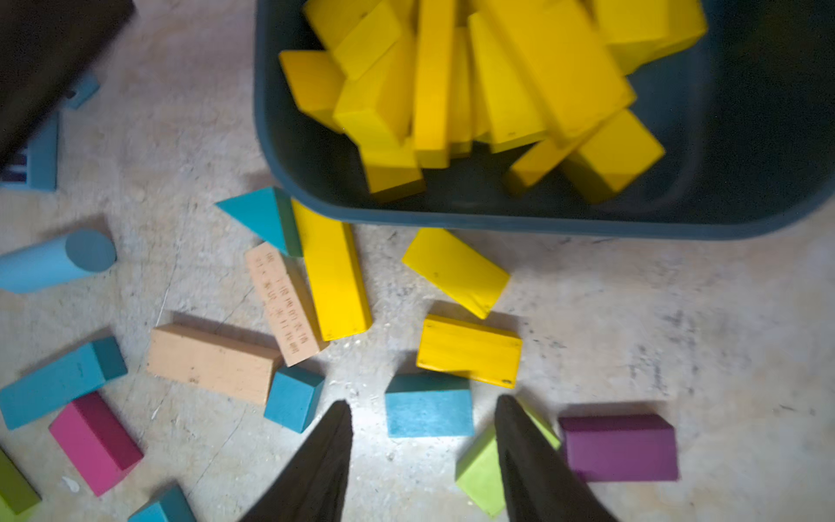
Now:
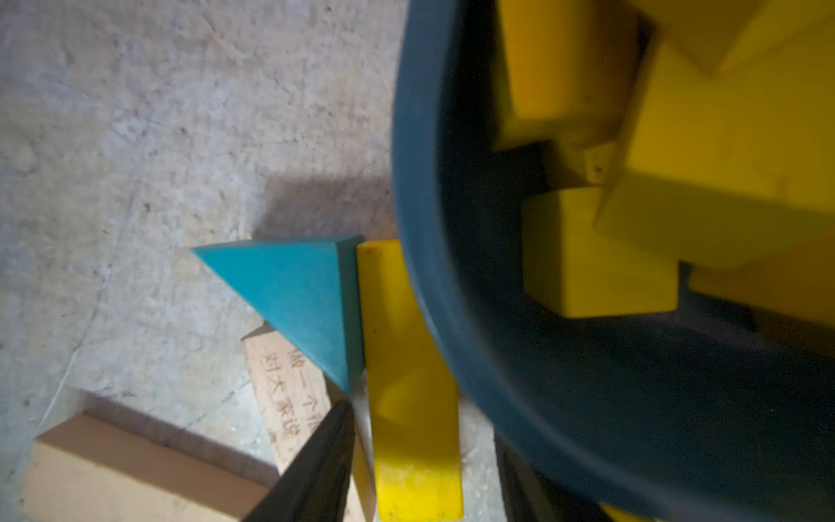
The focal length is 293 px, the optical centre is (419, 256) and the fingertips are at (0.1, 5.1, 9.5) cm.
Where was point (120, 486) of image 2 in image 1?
[193, 345]
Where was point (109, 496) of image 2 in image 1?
[189, 352]
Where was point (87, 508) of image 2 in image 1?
[179, 361]
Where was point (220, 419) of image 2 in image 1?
[241, 313]
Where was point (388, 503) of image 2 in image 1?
[326, 328]
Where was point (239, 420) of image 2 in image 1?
[251, 311]
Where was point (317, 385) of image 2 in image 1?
[282, 269]
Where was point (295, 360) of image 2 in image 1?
[269, 258]
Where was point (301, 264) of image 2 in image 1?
[260, 199]
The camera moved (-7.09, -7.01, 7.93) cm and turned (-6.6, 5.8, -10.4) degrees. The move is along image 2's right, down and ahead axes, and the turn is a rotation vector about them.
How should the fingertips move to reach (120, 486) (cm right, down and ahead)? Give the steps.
In image 1: (193, 345)
Lens distortion: small
Corrected for the turn = (193, 345) rotated by (6.6, -5.8, 10.4) degrees = (137, 268)
Parallax in y = 268 - 486 = -218 px
Pixels from centre = 268 - 256 = 12 px
Depth = (focal length * move down - pixels from centre * move ahead) / parallax = (293 * (-7.01) - 12 * 7.93) / (-218) = (-2053.93 - 95.16) / (-218) = -2149.09 / (-218) = 9.9 cm
Right of the camera ~ -10.1 cm
Down from the camera ~ 7.2 cm
From the fingertips = (right, down, depth) - fingertips = (-10.1, 7.2, 9.9) - (0.1, 5.1, 9.5) = (-10.2, 2.1, 0.4) cm
Between the fingers? no
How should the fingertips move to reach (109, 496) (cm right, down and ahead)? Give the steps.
In image 1: (189, 352)
Lens distortion: small
Corrected for the turn = (189, 352) rotated by (6.6, -5.8, 10.4) degrees = (131, 275)
Parallax in y = 275 - 496 = -221 px
Pixels from centre = 275 - 256 = 19 px
Depth = (focal length * move down - pixels from centre * move ahead) / parallax = (293 * (-7.01) - 19 * 7.93) / (-221) = (-2053.93 - 150.67) / (-221) = -2204.6 / (-221) = 10.0 cm
Right of the camera ~ -10.7 cm
Down from the camera ~ 7.6 cm
From the fingertips = (right, down, depth) - fingertips = (-10.7, 7.6, 10.0) - (0.1, 5.1, 9.5) = (-10.8, 2.5, 0.5) cm
Between the fingers? no
